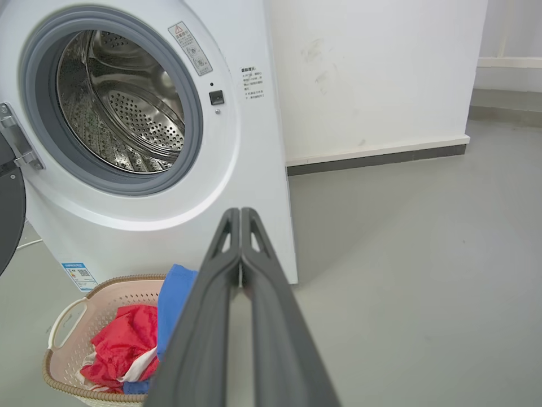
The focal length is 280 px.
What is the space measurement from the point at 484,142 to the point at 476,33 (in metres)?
0.449

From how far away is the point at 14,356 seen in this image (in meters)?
0.621

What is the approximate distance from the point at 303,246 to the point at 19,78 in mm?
757

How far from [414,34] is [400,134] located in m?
0.328

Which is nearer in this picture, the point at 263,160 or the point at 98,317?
the point at 263,160

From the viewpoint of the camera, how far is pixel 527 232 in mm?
775

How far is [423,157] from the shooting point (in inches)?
45.05

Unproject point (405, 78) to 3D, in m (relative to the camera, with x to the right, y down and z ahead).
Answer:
(0.447, -0.418, 0.983)

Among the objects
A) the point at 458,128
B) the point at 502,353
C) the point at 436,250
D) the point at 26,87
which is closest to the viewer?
the point at 26,87

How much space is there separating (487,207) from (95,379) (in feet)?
3.531

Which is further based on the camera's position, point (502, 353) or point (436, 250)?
point (436, 250)

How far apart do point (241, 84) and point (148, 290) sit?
481 millimetres

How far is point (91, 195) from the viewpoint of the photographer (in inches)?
22.32

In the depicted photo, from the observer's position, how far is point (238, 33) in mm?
388

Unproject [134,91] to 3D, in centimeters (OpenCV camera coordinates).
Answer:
(-41.3, -34.0, 79.9)

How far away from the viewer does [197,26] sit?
393 millimetres

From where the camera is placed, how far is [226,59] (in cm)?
40.6

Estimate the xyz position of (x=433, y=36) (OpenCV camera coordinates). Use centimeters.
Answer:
(50.6, -52.1, 91.3)

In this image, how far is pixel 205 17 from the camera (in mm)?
378

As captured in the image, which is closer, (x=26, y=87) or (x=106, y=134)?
(x=26, y=87)

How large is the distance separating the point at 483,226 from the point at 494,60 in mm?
962

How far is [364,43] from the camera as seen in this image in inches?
36.43

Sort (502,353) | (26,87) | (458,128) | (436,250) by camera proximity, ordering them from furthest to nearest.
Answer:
(458,128)
(436,250)
(502,353)
(26,87)
